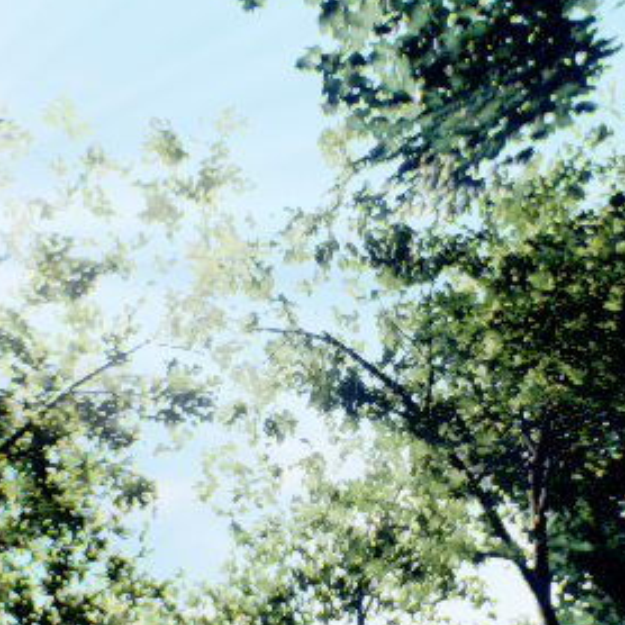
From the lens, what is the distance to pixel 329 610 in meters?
53.2

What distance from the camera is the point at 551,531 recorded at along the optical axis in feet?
125

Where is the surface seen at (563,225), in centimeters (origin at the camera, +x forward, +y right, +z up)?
(2442, 856, 277)

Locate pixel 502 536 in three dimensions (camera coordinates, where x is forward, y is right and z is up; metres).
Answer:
(22.34, 6.25, -7.36)

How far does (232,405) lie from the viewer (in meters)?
23.6

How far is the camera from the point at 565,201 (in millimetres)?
24714

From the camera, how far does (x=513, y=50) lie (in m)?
8.68

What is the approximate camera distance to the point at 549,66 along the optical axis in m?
8.39

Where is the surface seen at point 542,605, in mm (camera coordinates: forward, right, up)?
(21358, 7347, -9341)

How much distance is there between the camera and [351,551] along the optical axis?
828 inches

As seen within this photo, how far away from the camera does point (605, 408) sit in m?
34.8

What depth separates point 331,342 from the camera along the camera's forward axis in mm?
22744
